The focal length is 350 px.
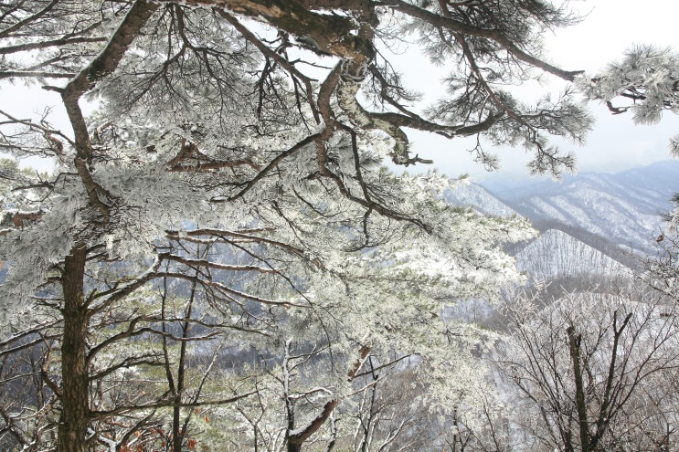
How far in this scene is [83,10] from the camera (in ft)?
10.7

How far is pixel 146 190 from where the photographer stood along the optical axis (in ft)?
6.27

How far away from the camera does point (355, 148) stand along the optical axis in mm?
2100

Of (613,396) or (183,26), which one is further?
(613,396)

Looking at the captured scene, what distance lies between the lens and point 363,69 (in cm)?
171

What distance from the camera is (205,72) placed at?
247 cm

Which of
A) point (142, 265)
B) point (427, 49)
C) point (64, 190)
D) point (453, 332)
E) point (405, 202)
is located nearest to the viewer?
point (64, 190)

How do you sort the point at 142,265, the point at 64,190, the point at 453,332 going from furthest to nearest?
1. the point at 453,332
2. the point at 142,265
3. the point at 64,190

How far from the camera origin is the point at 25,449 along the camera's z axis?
3.15 m

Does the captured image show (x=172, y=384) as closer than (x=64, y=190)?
No

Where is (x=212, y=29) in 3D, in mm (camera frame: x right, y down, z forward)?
(-927, -1433, 2533)

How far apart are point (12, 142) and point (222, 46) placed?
304 cm

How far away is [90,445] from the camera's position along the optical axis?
2.81 m

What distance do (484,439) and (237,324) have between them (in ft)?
35.9

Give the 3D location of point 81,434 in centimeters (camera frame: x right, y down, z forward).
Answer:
(-189, 153, 255)

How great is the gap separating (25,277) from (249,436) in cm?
706

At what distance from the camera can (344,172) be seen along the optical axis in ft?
7.77

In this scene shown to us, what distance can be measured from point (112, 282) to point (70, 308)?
1.95 meters

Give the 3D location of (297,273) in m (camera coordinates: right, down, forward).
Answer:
(-0.52, 0.59, 4.28)

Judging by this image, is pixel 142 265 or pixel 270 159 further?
pixel 142 265

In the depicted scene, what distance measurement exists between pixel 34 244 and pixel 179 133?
3.49 ft

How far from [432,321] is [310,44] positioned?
4.08m

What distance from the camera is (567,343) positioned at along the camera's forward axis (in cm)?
360
